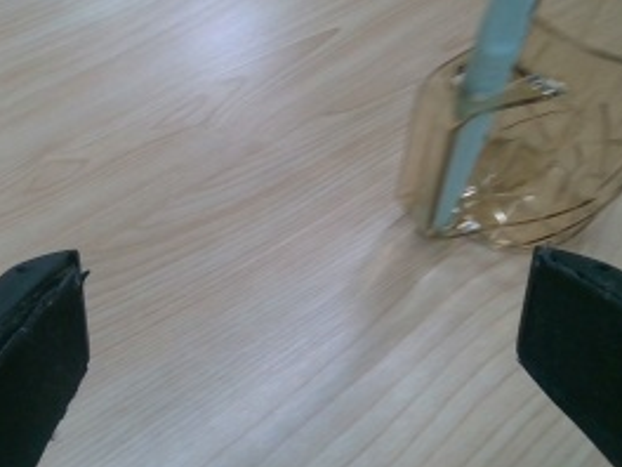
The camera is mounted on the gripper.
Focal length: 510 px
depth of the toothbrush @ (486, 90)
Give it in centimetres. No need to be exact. Around 16 centimetres.
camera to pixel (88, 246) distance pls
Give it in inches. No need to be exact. Around 9 inches.
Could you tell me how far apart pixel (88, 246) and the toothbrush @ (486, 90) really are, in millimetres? Around 168 millimetres.
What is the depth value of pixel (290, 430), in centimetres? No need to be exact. Around 18 centimetres.
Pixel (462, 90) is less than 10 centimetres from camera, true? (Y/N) N.
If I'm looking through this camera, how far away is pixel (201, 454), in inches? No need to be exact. Around 7 inches.
